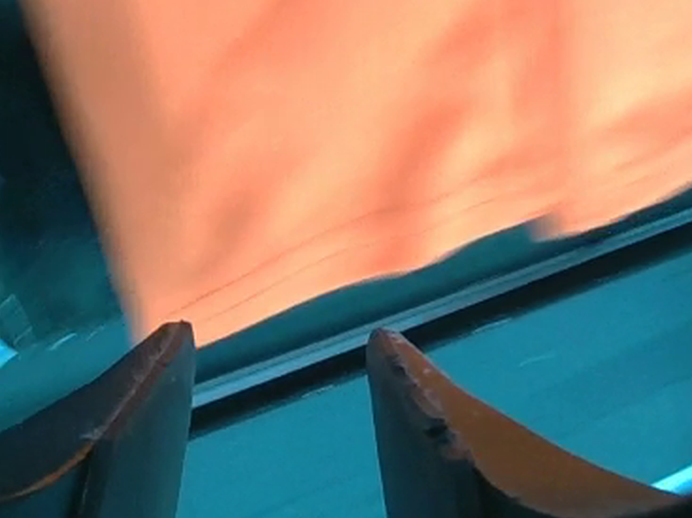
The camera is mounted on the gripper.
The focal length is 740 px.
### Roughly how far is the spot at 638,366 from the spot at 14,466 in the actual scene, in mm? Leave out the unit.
249

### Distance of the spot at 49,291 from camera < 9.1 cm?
No.

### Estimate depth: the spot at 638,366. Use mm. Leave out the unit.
280

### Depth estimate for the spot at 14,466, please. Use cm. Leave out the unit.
8

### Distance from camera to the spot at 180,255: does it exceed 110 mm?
Yes.

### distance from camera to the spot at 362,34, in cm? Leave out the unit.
17

